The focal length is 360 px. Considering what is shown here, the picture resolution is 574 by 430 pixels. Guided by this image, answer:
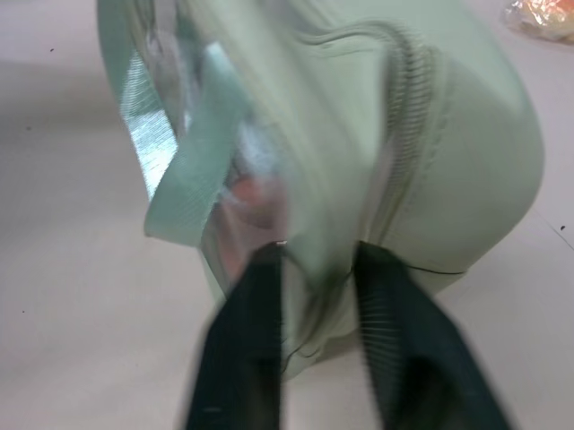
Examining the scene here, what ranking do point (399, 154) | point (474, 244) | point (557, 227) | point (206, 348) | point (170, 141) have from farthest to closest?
1. point (557, 227)
2. point (170, 141)
3. point (474, 244)
4. point (399, 154)
5. point (206, 348)

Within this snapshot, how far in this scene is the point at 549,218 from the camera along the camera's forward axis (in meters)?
0.23

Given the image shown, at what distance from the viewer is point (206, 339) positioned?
0.219 ft

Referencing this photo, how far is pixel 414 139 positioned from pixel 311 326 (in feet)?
0.18

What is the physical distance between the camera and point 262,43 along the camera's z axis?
0.08 meters

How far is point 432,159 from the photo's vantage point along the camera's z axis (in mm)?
86

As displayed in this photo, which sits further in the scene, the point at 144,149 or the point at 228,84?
the point at 144,149

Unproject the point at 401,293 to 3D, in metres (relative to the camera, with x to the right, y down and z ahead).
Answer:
(0.023, 0.015, 0.070)

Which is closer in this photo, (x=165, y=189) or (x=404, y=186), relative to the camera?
(x=404, y=186)

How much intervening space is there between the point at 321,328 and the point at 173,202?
67 millimetres

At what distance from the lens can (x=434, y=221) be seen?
0.332 feet

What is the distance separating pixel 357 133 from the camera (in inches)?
3.04

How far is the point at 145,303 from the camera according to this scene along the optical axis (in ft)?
0.64

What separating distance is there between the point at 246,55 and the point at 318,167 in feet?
0.10

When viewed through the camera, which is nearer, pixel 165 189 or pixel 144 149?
pixel 165 189

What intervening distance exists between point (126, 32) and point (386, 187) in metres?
0.17

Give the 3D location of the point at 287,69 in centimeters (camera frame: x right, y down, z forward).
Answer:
(0.1, -3.2, 7.8)

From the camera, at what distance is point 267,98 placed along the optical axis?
7.6 centimetres

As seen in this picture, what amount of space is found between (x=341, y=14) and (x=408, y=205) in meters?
0.05

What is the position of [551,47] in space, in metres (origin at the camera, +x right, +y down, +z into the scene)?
(0.251, -0.159, 0.332)

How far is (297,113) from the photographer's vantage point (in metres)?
0.07

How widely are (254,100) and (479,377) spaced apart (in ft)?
0.23

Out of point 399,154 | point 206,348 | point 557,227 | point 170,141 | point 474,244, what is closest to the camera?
point 206,348
